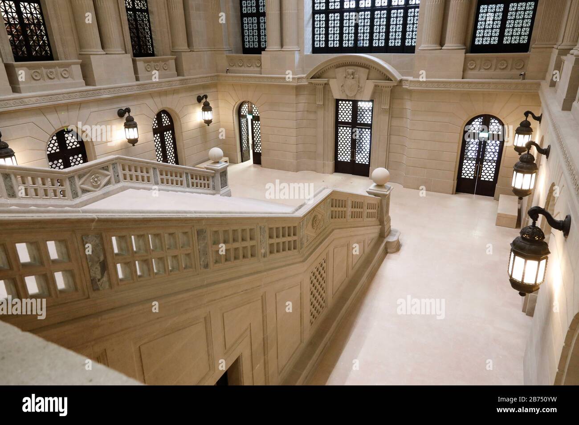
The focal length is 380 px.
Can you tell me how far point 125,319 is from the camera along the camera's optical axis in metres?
3.41

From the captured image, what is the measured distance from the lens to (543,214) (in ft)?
12.5

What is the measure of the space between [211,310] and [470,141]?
1249cm

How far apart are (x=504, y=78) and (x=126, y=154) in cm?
1294

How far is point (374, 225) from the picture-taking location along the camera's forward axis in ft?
33.0

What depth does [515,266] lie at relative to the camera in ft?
13.6

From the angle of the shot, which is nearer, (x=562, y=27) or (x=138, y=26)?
(x=562, y=27)

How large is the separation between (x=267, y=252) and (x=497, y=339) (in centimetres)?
492

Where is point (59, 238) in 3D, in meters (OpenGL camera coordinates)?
(-1.78, -0.20, -2.97)

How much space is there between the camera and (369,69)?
567 inches

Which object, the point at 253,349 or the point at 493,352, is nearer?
the point at 253,349

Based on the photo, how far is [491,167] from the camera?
45.3ft

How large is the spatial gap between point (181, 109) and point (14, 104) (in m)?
6.64

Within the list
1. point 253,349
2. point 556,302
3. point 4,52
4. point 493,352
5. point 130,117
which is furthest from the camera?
point 130,117

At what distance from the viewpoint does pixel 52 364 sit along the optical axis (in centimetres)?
171

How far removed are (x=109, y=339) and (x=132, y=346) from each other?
270 millimetres

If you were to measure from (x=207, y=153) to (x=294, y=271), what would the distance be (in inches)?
504

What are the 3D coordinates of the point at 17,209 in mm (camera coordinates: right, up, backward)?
(-2044, 22, -2885)

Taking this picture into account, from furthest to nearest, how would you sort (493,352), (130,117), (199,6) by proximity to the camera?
(199,6)
(130,117)
(493,352)

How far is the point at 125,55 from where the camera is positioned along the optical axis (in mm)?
12984

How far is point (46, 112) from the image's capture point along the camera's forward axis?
35.4 feet

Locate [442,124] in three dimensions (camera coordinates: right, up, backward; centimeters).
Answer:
(543, 313, -1366)
